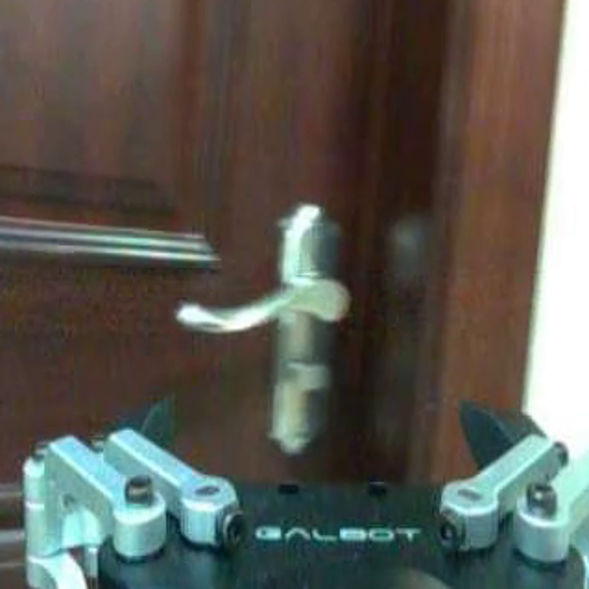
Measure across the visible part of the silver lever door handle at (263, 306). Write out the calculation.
Physical size: about 13.4 cm
Edge pixels: (176, 315), (348, 298)
Apparent size = sqrt((348 - 176)^2 + (315 - 298)^2) = 173 px
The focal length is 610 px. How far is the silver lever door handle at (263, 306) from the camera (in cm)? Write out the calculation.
Depth = focal length * physical size / apparent size = 610 * 13.4 / 173 = 47.2 cm
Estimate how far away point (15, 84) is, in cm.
44.1
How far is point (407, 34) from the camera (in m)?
0.474
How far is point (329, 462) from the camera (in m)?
0.531
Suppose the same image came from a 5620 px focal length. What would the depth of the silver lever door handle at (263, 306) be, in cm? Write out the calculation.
Depth = focal length * physical size / apparent size = 5620 * 13.4 / 173 = 435.3 cm
